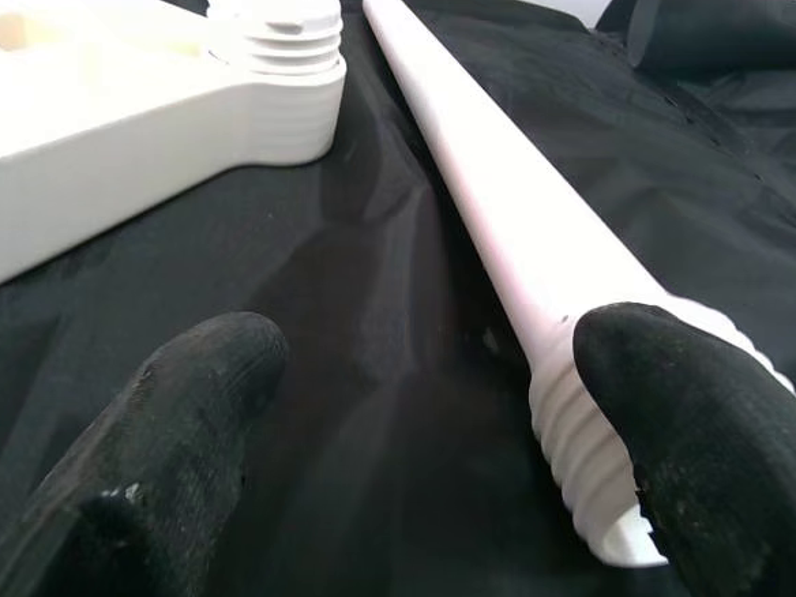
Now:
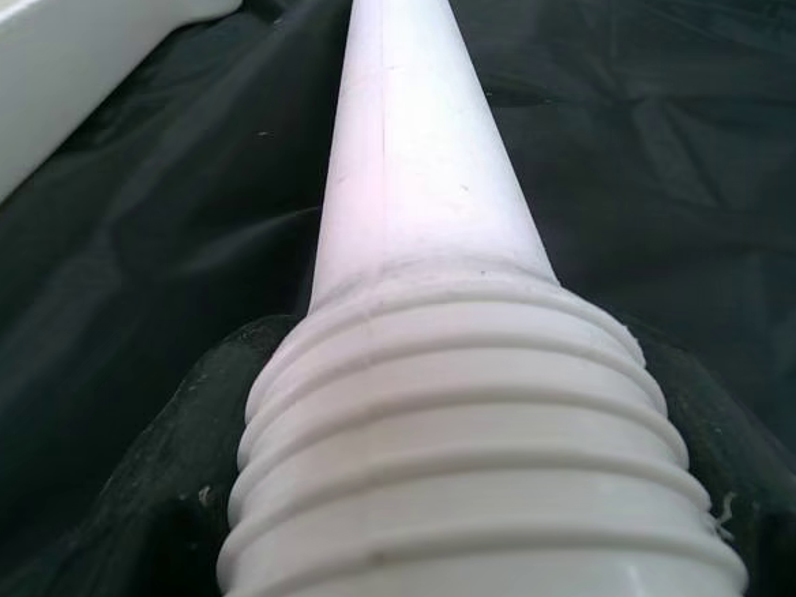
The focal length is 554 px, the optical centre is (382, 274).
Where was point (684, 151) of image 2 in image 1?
hidden
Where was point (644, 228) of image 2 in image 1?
hidden
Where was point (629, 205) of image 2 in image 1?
hidden
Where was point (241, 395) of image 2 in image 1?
on the gripper
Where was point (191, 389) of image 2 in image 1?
on the gripper
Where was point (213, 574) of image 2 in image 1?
on the gripper
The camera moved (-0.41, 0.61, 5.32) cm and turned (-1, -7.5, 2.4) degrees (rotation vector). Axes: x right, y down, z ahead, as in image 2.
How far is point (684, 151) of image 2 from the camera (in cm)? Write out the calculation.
Same point in image 1: hidden, so can't triangulate
Estimated depth ≈ 22.6 cm
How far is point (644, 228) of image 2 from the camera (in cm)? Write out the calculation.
Same point in image 1: hidden, so can't triangulate
Estimated depth ≈ 18.4 cm
